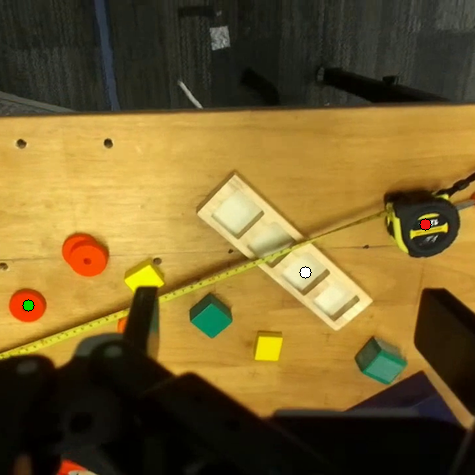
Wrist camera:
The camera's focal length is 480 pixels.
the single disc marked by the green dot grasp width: 0.039 m
